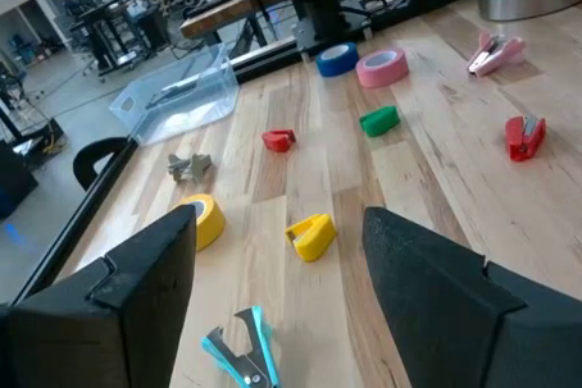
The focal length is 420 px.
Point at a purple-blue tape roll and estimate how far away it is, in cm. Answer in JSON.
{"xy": [336, 60], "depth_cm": 59.8}
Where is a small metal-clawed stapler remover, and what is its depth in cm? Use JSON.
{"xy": [250, 368], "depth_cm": 25.3}
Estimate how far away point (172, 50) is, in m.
5.205
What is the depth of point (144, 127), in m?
0.675
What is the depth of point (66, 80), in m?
5.075
